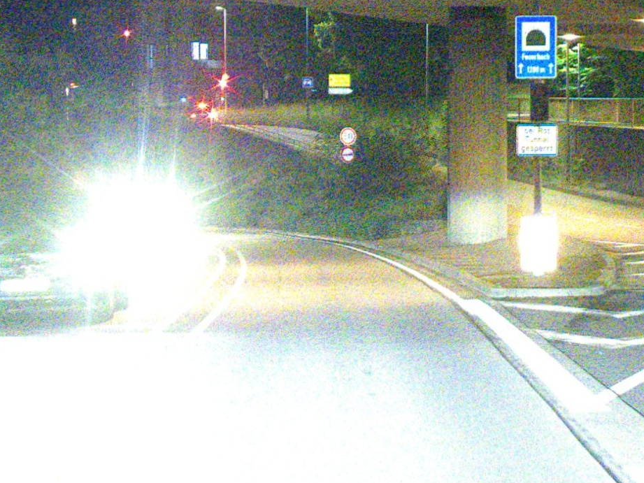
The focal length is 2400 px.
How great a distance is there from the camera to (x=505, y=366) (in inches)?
755

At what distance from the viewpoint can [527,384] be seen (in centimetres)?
1767

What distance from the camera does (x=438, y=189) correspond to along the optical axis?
7021 cm

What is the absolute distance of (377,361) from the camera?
20.2 metres

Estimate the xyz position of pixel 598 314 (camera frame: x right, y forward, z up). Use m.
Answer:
(3.08, 26.62, -0.81)

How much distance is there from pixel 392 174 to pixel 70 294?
45.5 metres

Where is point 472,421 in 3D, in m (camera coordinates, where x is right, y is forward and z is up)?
(0.96, 15.20, -1.13)

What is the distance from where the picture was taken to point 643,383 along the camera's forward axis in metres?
17.5

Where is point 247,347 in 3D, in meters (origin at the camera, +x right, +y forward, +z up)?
(-0.70, 22.45, -0.98)

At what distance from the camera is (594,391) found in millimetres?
17027

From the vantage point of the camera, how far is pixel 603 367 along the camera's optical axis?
18859 millimetres

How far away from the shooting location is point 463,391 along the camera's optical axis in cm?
1718

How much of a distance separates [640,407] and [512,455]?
260cm

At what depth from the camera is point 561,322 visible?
81.7 ft

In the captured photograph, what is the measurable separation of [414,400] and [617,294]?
14356mm

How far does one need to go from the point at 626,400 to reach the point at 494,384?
168 cm

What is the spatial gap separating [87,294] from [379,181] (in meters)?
46.4
